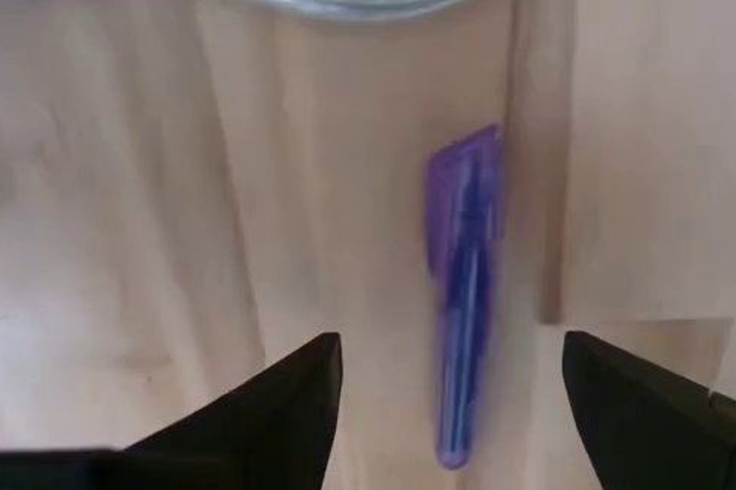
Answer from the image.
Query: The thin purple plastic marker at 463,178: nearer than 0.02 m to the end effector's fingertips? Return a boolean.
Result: false
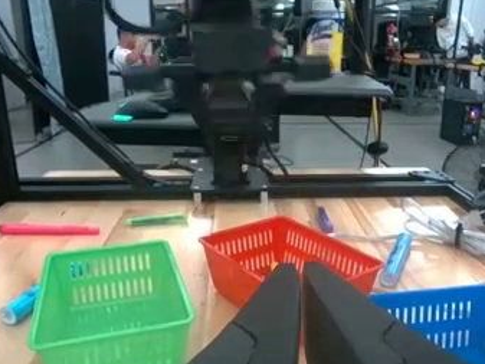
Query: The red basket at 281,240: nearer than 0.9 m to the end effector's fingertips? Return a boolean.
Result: true
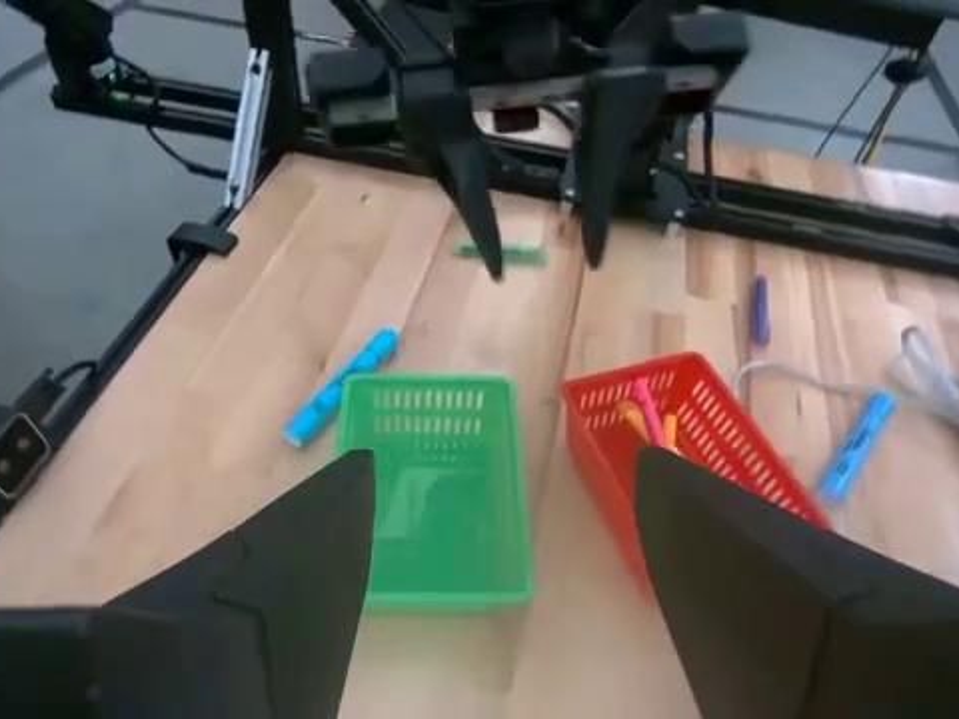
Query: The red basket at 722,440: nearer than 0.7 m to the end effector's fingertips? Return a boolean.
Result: true
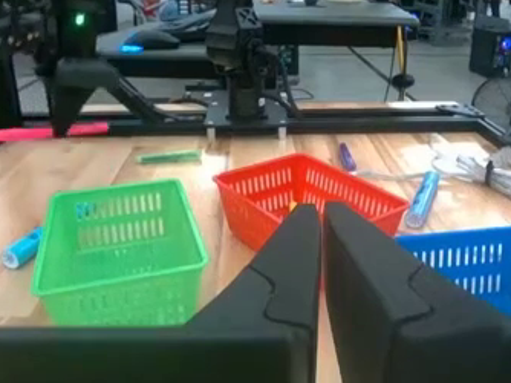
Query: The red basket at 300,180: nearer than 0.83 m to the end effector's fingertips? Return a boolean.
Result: true
